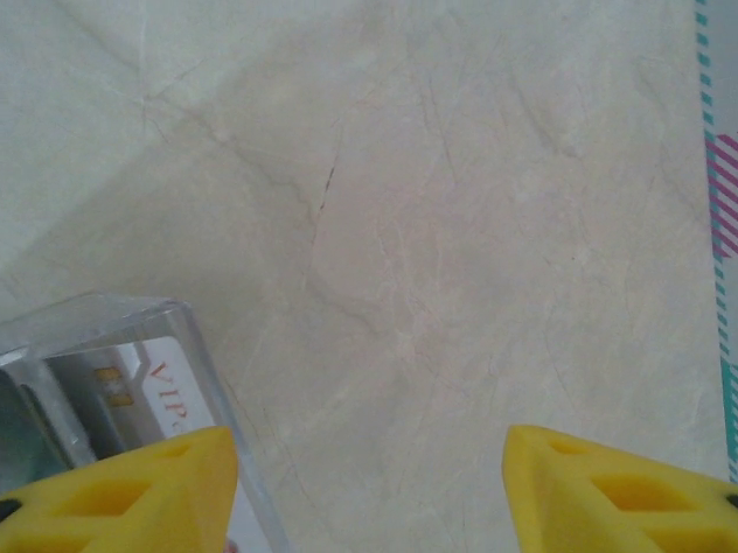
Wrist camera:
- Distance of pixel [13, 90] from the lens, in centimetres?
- 13.3 cm.
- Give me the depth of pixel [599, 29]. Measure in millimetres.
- 238 mm or so.
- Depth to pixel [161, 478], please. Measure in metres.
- 0.069 m, roughly.
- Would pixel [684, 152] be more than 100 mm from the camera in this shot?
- yes
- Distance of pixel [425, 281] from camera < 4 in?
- no
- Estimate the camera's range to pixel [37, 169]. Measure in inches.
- Roughly 5.4 in from the viewpoint.
